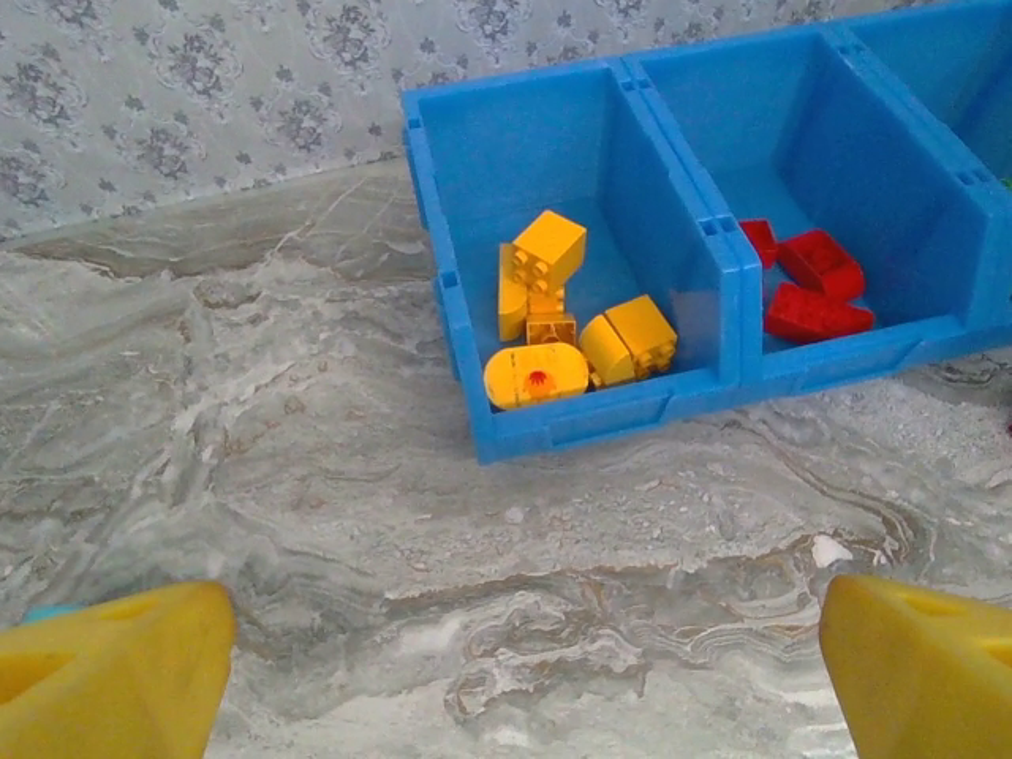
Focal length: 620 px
Input: The red two-by-four brick at 813,256 — real length, in cm? A rough figure will do. Format: JSON
Output: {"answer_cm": 6}
